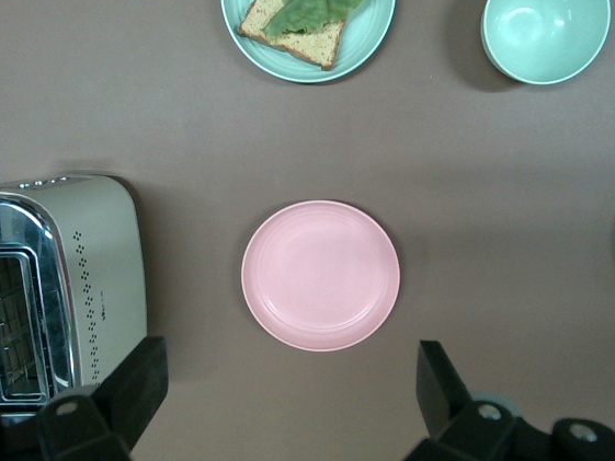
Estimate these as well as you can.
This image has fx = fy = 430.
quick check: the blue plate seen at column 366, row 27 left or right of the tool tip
Right
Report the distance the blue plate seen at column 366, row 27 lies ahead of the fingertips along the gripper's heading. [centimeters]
Approximately 35.4 centimeters
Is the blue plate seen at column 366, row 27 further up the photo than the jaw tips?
Yes
